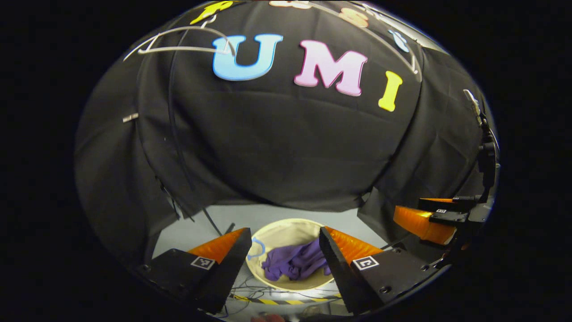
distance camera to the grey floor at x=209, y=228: 855mm
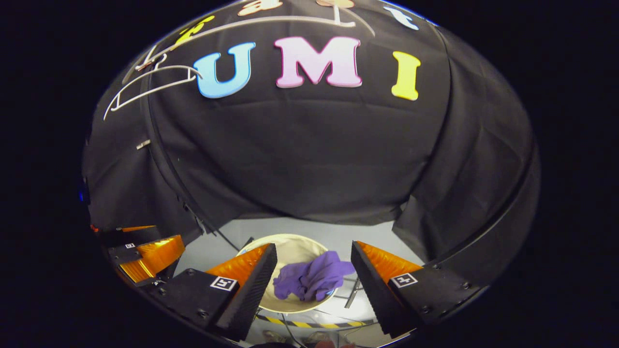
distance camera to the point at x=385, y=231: 1002mm
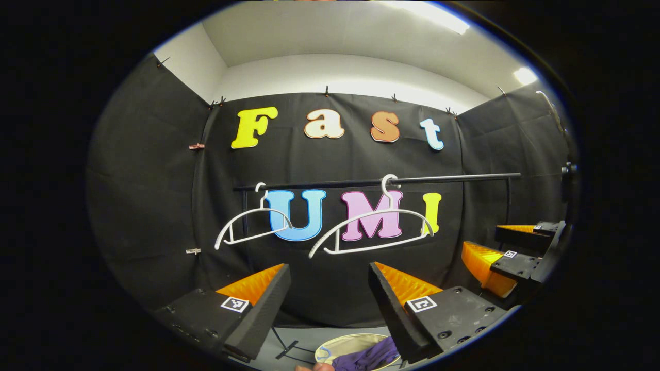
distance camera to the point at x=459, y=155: 937mm
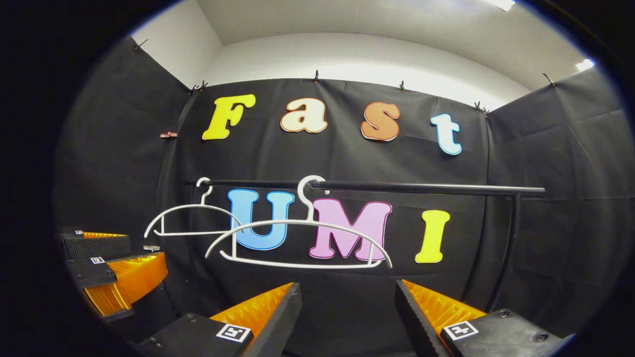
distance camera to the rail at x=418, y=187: 274mm
